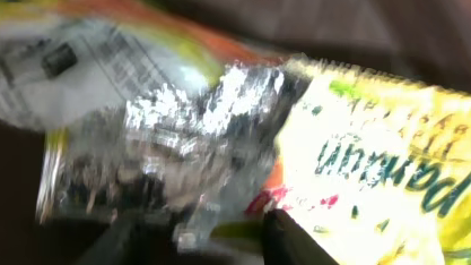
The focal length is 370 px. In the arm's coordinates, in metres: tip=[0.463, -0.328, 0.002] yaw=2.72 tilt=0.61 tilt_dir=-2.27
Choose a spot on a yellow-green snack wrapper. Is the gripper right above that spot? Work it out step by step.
Yellow-green snack wrapper: pixel (417, 176)
Spot straight below the gripper: (201, 228)
Offset right in the image ≈ 0.059 m
Offset up in the image ≈ 0.013 m
Image right, in the arm's axes = (cos(yaw), sin(yaw)) = (cos(2.72), sin(2.72)) = (-0.912, 0.409)
Image up, in the arm's axes = (-sin(yaw), cos(yaw)) = (-0.409, -0.912)
Move = offset right · image right + offset up · image up = 0.059 · (-0.912, 0.409) + 0.013 · (-0.409, -0.912) = (-0.059, 0.012) m
New position = tip + move = (0.463, -0.328) + (-0.059, 0.012) = (0.404, -0.316) m
Distance to move = √((-0.059)² + 0.012²) = 0.060 m
Lined up (within 0.02 m)? 0.060 ≥ 0.02, so no
